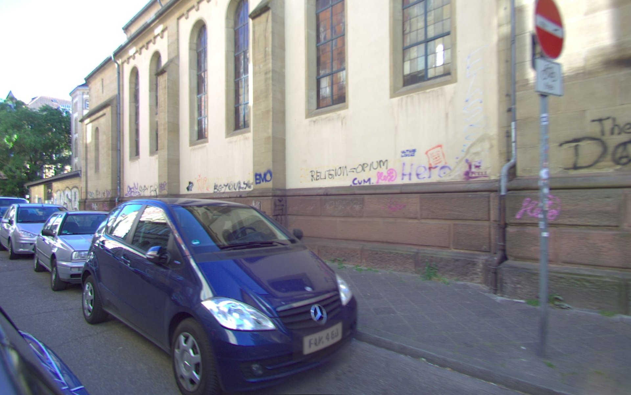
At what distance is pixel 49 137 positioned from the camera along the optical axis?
38.9 meters

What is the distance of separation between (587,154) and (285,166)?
622 cm

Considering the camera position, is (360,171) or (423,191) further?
(360,171)

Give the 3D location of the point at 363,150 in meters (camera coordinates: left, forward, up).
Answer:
(-1.17, 7.18, 0.97)

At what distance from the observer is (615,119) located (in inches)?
163

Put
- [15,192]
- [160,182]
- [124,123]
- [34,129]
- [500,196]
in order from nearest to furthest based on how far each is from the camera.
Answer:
[500,196], [160,182], [124,123], [15,192], [34,129]

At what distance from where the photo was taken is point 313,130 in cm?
817

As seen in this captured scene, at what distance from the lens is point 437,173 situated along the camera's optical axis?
6095 mm

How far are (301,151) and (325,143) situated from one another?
790 millimetres

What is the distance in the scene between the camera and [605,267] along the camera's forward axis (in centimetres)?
396

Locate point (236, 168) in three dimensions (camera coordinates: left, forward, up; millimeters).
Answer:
(2326, 10301, 855)

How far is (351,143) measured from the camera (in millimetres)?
7428

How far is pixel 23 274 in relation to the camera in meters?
7.35

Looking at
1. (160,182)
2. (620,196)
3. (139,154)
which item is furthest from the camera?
(139,154)

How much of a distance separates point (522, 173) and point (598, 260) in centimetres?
154

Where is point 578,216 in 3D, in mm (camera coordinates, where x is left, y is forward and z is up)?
(-3490, 4276, -259)

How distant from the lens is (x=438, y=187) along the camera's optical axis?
19.8ft

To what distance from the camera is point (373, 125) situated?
7052mm

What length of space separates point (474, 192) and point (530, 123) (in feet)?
4.42

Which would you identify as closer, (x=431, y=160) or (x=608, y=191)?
(x=608, y=191)

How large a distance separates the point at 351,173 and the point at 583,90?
4156 millimetres

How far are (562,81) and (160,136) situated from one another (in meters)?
12.8

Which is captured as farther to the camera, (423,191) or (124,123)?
(124,123)
